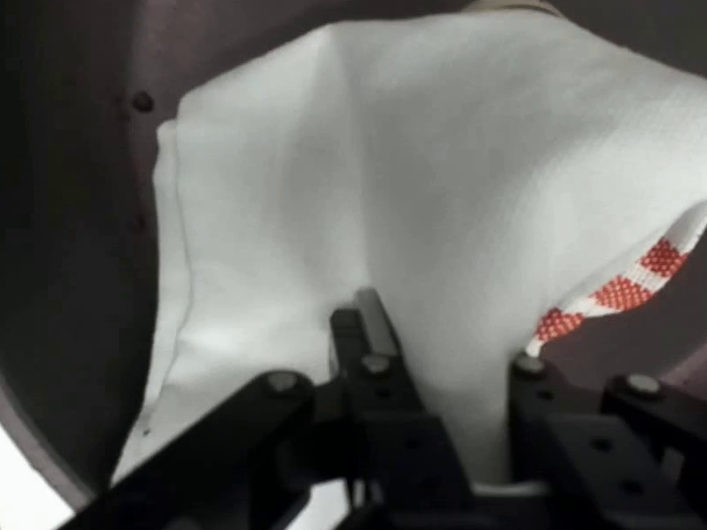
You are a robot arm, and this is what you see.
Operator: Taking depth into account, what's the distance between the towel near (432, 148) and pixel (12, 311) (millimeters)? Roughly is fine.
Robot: Measured point to point, the towel near (432, 148) and pixel (12, 311) are 114 millimeters apart.
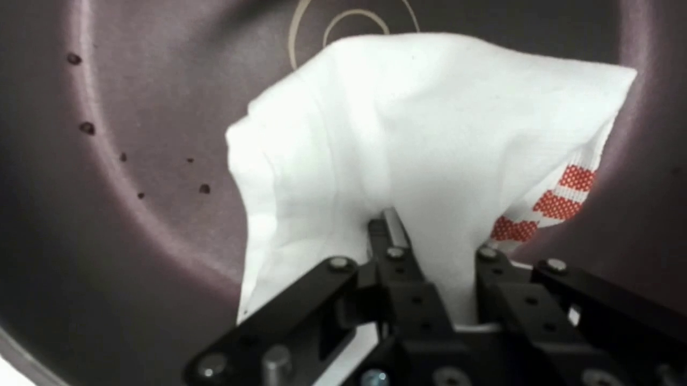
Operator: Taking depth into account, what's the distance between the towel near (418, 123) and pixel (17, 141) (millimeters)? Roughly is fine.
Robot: Measured point to point, the towel near (418, 123) and pixel (17, 141) are 161 millimeters apart.
